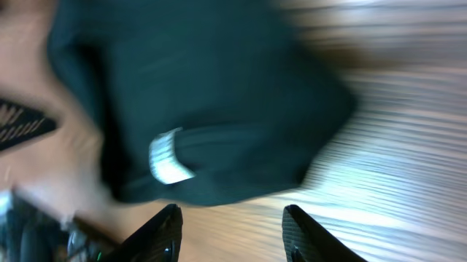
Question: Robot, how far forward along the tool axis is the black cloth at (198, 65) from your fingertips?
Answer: That'd be 117mm.

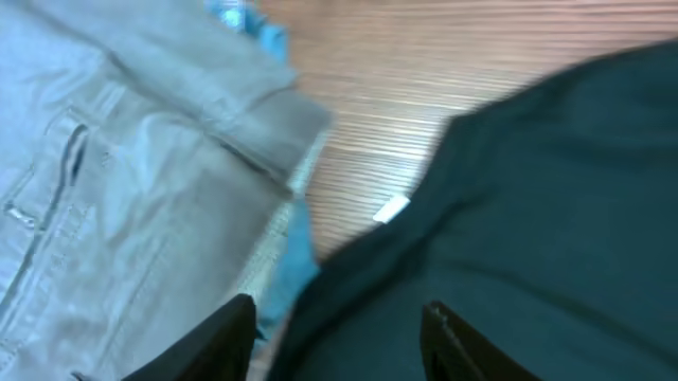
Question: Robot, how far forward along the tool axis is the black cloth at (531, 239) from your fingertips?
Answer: That'd be 138mm.

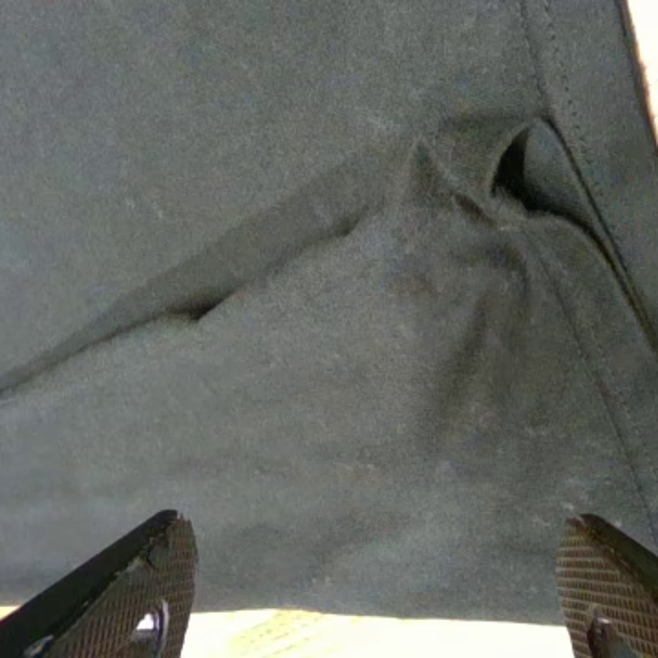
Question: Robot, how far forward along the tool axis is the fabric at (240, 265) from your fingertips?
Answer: That'd be 104mm.

